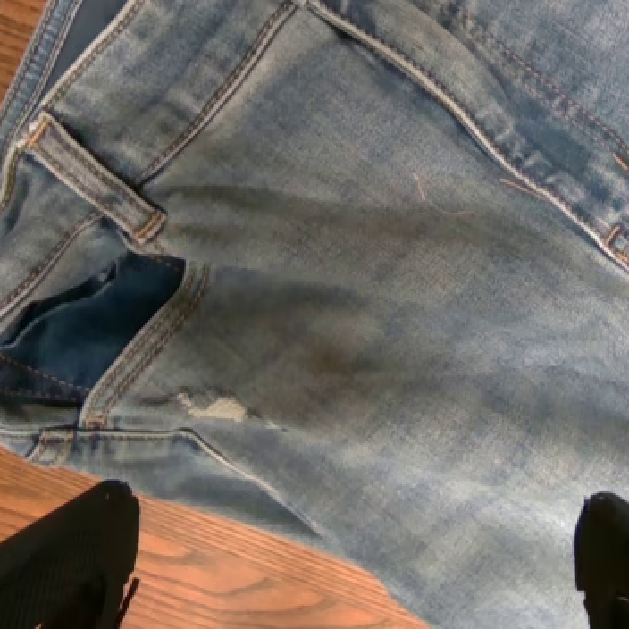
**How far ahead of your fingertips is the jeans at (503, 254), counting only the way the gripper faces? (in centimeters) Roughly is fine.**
12

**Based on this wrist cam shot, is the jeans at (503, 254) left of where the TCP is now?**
No

